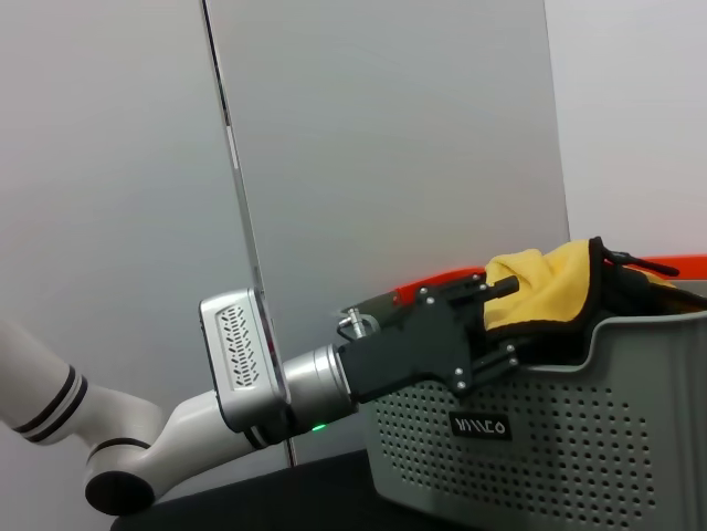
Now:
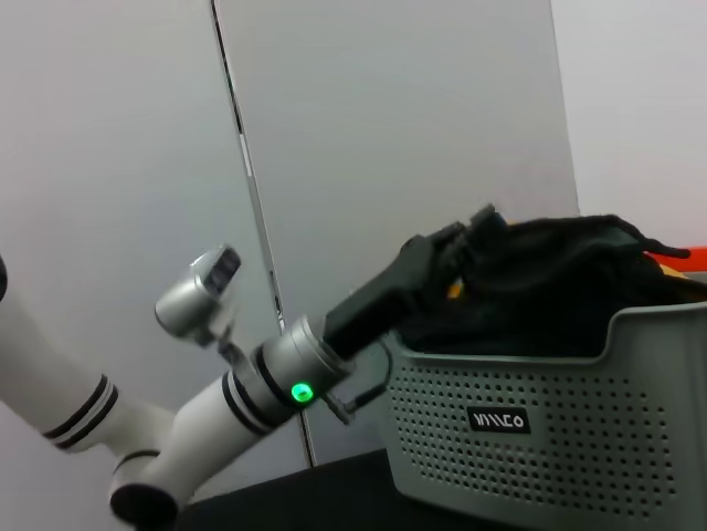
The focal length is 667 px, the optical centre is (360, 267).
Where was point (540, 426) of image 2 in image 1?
[522, 433]
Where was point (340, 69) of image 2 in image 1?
[331, 65]
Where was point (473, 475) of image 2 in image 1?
[453, 480]
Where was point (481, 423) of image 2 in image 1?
[462, 428]
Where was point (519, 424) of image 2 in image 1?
[501, 430]
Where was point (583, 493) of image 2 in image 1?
[563, 501]
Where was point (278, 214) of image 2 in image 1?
[265, 210]
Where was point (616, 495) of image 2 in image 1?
[596, 503]
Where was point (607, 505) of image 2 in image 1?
[586, 513]
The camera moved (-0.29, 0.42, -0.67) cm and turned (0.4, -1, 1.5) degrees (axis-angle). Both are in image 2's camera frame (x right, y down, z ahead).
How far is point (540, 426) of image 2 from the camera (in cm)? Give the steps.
Same point in image 1: (522, 433)
Lens distortion: small
With the camera's turn undone = (522, 433) rotated by (-0.4, 1, -1.5) degrees = (539, 434)
Shift in y = 434 - 426 = 8 px, too small to triangulate
Depth by eye ≈ 51.0 cm
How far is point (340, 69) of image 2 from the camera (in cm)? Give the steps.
Same point in image 1: (331, 65)
Lens distortion: small
With the camera's turn undone = (331, 65) rotated by (-0.4, 1, -1.5) degrees = (338, 71)
Shift in x = 338 - 340 = -2 px, too small to triangulate
Depth by eye ≈ 75.4 cm
